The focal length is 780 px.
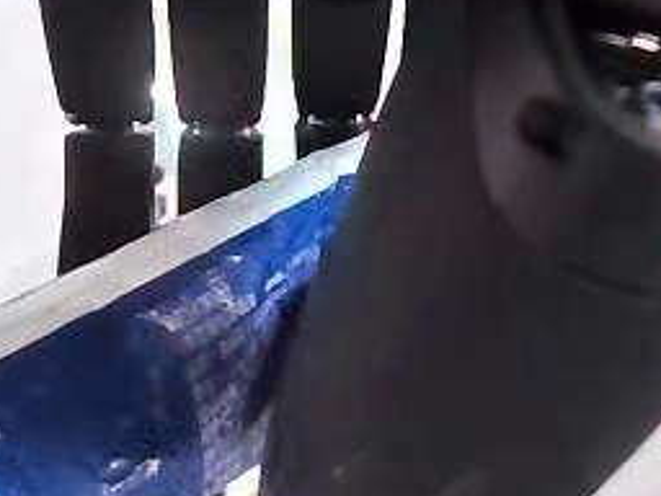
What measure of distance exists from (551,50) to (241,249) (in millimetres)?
55

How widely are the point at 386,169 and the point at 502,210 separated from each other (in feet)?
0.038

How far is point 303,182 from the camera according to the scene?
0.109 metres

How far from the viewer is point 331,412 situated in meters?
0.078

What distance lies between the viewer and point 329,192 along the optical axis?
108 millimetres

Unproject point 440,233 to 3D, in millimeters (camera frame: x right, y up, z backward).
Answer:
(9, 1, -63)

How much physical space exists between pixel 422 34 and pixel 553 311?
0.080 feet

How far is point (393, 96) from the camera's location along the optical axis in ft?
0.213

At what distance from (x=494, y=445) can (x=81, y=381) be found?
0.151ft

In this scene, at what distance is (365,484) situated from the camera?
0.080 metres

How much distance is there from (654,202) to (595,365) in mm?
17

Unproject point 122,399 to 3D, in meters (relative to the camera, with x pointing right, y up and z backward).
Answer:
(-0.024, -0.018, -0.090)

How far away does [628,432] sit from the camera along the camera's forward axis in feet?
0.229

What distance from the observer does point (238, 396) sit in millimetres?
99

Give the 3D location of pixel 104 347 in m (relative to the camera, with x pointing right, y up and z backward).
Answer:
(-0.026, -0.011, -0.089)

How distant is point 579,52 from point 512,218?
0.042ft

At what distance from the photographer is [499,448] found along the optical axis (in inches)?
2.85

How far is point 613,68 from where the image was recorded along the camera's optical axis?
0.177ft
